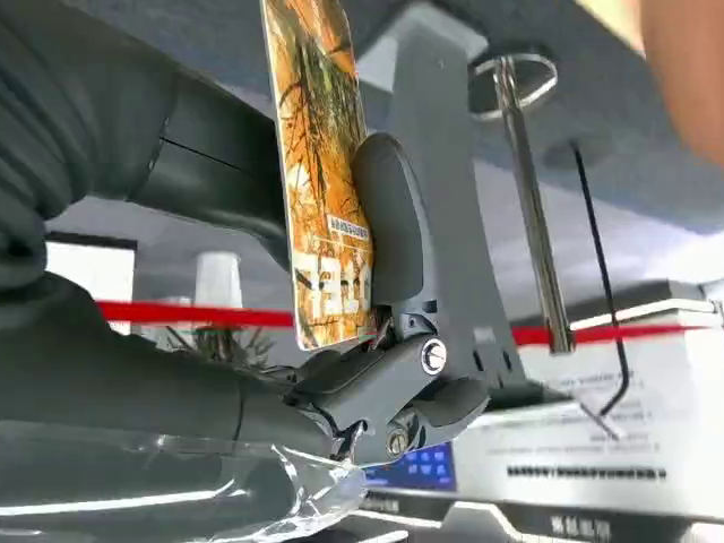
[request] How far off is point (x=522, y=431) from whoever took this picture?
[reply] 5.34 m
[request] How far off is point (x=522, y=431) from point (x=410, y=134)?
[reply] 4.91 m
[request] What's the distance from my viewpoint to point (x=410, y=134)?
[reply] 1.23 m
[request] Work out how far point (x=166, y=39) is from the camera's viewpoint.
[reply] 1.33 m
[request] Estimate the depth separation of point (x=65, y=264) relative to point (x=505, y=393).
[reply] 1.29 m
